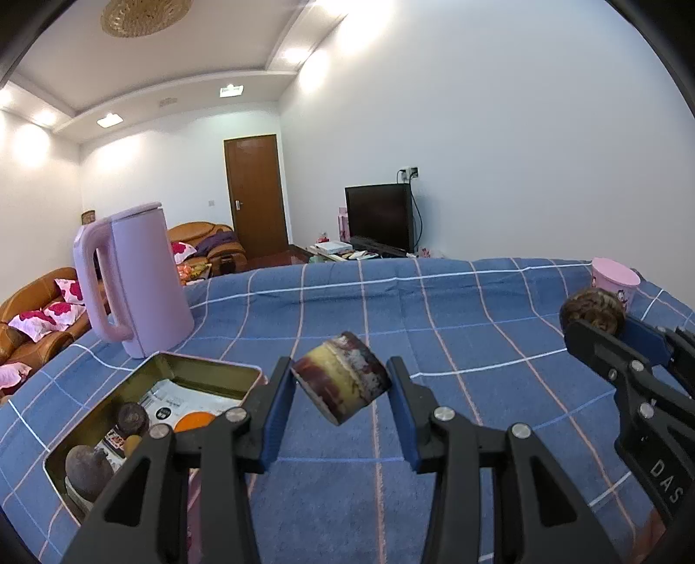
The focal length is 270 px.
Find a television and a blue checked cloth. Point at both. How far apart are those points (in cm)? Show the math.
Television: pixel (380, 210), depth ≈ 176.1 cm
Blue checked cloth: pixel (476, 332), depth ≈ 30.9 cm
Difference across the image ≈ 65.1 cm
Depth difference = 176.1 - 30.9 = 145.2 cm
Total distance = sqrt(difference across the image^2 + depth difference^2) = sqrt(65.1^2 + 145.2^2) = 159.1 cm
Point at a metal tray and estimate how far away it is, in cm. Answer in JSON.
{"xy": [203, 375], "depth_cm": 23.7}
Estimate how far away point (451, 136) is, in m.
1.174
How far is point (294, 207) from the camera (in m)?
3.949
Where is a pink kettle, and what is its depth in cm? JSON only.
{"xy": [153, 318], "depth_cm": 31.3}
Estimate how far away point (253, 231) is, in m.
4.101
